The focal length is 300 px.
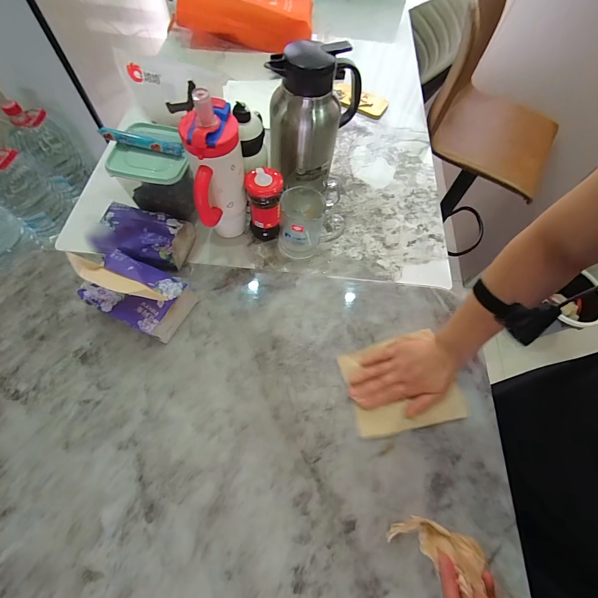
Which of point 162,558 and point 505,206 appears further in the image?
point 505,206

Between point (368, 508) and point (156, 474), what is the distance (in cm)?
31.1

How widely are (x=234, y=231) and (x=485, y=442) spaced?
583 mm

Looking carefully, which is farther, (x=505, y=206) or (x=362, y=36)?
(x=362, y=36)

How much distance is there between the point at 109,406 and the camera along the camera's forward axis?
18.54 inches

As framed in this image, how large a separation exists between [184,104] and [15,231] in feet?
3.874

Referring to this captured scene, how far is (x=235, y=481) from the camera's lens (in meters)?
0.440

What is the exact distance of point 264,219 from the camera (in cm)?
57.4

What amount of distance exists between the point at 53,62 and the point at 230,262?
1.272 metres

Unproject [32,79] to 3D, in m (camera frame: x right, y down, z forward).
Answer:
(-1.055, -0.870, 1.195)

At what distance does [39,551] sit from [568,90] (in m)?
2.194

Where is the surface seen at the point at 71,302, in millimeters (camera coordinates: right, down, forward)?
(-406, 7, 540)

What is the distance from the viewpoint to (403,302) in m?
0.579

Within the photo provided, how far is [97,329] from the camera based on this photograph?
0.522m

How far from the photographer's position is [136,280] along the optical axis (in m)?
0.488

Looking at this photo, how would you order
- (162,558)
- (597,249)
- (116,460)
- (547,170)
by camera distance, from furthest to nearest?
1. (547,170)
2. (116,460)
3. (162,558)
4. (597,249)

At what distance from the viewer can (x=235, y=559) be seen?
40.4cm

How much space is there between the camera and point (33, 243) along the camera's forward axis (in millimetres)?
1329

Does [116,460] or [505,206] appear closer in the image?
[116,460]

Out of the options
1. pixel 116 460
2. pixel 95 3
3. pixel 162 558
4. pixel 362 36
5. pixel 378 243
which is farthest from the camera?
pixel 95 3

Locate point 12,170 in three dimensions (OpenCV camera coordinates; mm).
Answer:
(-1171, -527, 1237)

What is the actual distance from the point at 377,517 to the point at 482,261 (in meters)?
1.205

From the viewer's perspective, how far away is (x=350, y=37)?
1.428 m
